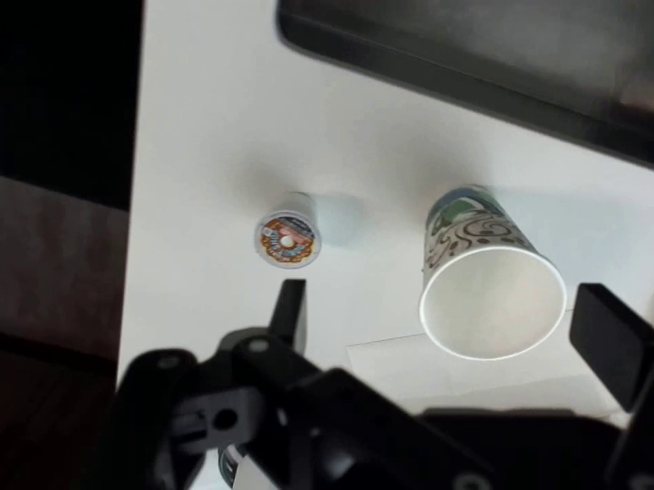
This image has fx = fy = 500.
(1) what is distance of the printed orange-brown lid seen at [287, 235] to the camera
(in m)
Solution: 0.366
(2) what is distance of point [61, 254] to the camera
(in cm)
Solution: 164.1
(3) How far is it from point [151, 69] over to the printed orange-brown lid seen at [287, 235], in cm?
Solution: 15.2
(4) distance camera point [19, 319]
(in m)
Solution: 1.804
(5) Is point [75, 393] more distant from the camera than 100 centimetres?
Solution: yep
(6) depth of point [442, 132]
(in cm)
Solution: 36.4
